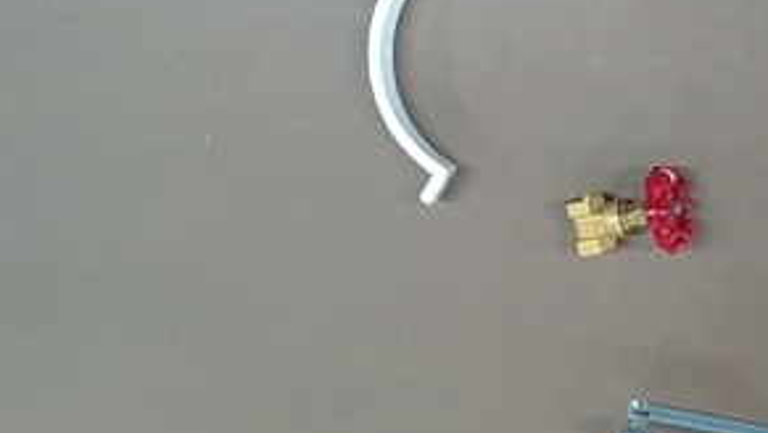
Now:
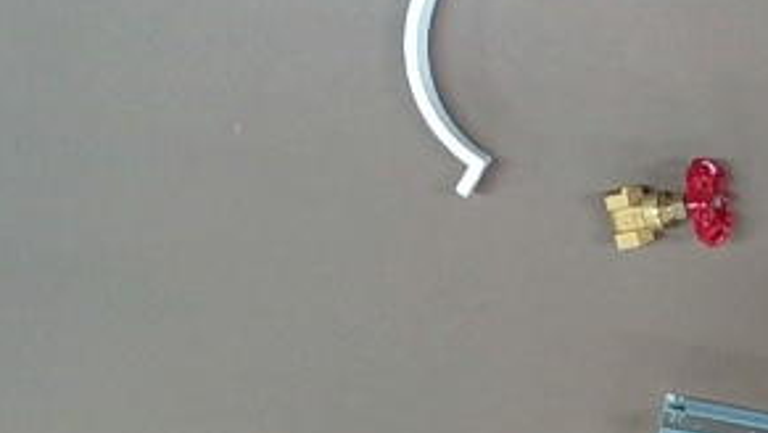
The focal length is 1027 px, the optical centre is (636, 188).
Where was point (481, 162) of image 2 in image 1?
[445, 170]
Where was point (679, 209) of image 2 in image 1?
[639, 217]
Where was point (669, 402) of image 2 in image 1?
[632, 408]
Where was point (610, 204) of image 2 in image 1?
[573, 212]
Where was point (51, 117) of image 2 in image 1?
[22, 127]
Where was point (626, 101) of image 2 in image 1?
[588, 110]
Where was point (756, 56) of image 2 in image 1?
[715, 65]
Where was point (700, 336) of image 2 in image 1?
[663, 342]
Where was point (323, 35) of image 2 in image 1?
[289, 46]
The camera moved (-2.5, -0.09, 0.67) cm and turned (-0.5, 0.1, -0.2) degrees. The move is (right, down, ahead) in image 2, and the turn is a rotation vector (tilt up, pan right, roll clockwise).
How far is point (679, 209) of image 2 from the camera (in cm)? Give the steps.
In image 1: (639, 217)
Lens distortion: small
Without the rotation = (639, 217) rotated by (0.5, -0.1, 0.2) degrees = (637, 208)
Disparity in x = 637 - 679 = -42 px
Pixels from centre = 637 - 636 = 1 px
Depth = (focal length * move right - pixels from centre * move ahead) / disparity = (1027 * (-2.5) - 1 * 0.67) / (-42) = (-2567.5 - 0.67) / (-42) = -2568.17 / (-42) = 61.1 cm
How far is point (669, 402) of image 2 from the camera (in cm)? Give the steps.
In image 1: (632, 408)
Lens distortion: small
Without the rotation = (632, 408) rotated by (0.5, -0.1, 0.2) degrees = (629, 399)
Disparity in x = 629 - 669 = -40 px
Pixels from centre = 629 - 636 = -7 px
Depth = (focal length * move right - pixels from centre * move ahead) / disparity = (1027 * (-2.5) - (-7) * 0.67) / (-40) = (-2567.5 - (-4.69)) / (-40) = -2562.81 / (-40) = 64.1 cm
